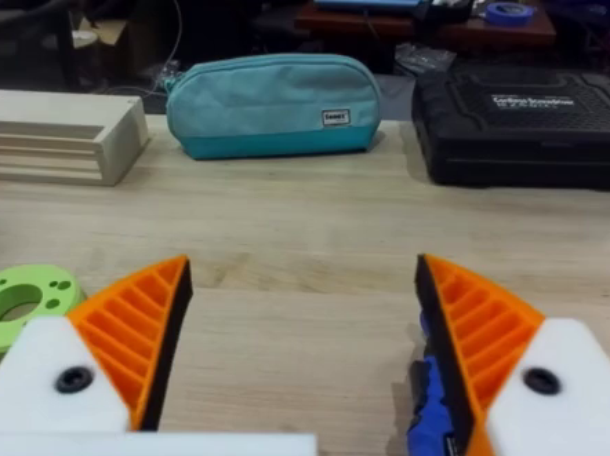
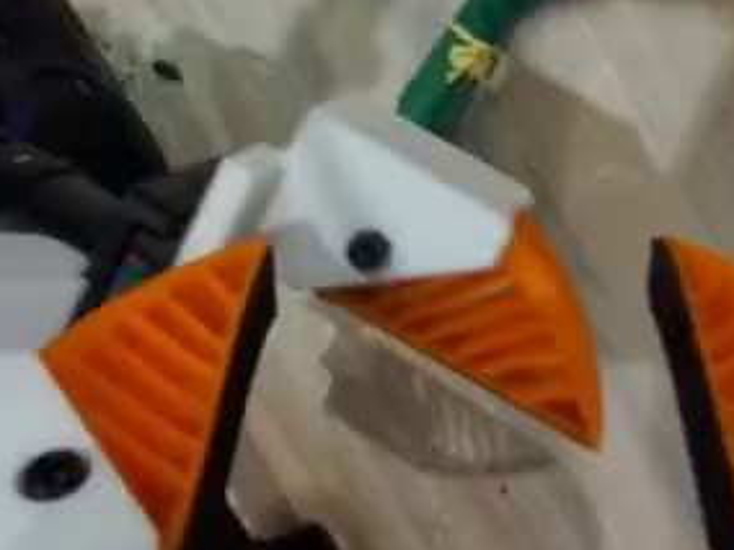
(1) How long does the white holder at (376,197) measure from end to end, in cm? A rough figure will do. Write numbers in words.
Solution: six centimetres
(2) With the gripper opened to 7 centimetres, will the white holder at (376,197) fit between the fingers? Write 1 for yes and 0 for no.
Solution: 1
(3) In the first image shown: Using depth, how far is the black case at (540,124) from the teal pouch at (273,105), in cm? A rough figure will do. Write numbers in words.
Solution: twenty-seven centimetres
